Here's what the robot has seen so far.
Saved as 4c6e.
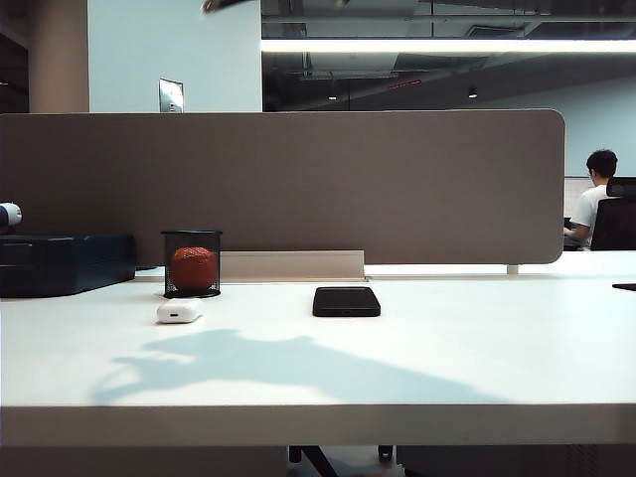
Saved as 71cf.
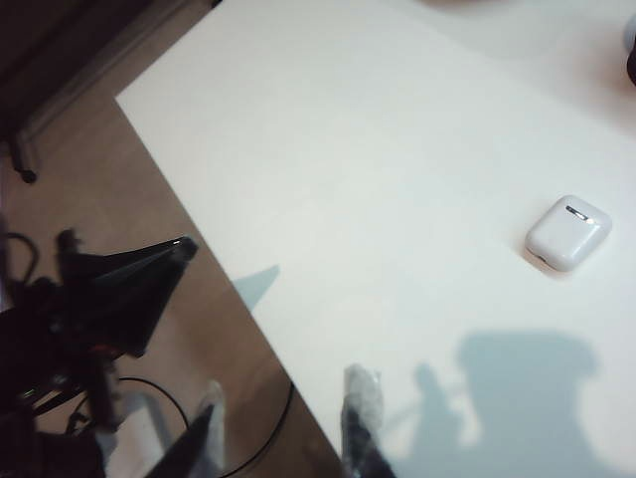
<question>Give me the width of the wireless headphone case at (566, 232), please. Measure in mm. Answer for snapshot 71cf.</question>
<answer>56</answer>
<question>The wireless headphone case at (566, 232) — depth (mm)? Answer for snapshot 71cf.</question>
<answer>339</answer>
